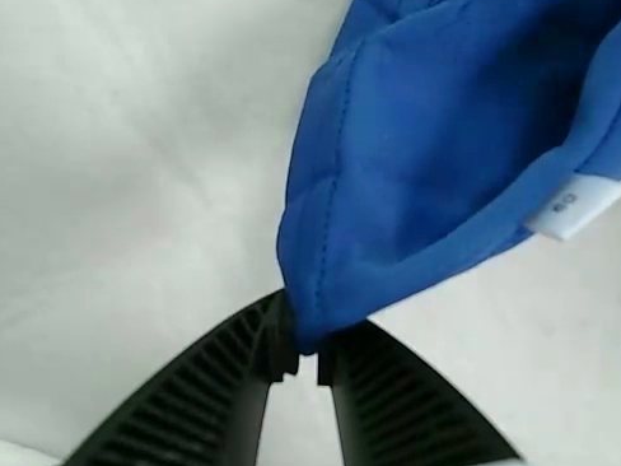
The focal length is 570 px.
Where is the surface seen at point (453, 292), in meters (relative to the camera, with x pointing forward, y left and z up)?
(0.200, -0.050, -0.021)

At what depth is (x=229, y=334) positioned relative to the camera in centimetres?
11.5

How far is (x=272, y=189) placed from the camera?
0.631ft

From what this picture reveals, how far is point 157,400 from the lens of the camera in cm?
9.6

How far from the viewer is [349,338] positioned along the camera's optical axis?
0.118m

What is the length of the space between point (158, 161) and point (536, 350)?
0.148 meters

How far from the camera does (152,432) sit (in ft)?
0.292

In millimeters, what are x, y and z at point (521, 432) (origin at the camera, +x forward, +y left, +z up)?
(218, -80, -76)

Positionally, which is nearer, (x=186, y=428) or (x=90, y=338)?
(x=186, y=428)

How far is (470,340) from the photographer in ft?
0.676

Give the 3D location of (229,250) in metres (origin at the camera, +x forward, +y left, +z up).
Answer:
(0.202, 0.028, -0.006)

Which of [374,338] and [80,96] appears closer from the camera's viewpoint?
[374,338]

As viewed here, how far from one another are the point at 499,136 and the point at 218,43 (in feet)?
0.290

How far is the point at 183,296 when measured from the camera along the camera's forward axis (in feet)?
0.689

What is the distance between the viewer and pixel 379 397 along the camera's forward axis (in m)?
0.099

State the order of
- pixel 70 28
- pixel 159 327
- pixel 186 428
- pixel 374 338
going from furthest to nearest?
pixel 159 327 → pixel 70 28 → pixel 374 338 → pixel 186 428

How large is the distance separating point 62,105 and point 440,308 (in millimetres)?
144

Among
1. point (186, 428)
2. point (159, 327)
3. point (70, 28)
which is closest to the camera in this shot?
point (186, 428)

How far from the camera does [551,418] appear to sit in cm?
21.5

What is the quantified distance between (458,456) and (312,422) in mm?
149

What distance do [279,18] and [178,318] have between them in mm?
111

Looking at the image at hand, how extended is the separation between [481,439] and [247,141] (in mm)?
126

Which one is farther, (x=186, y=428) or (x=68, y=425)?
(x=68, y=425)
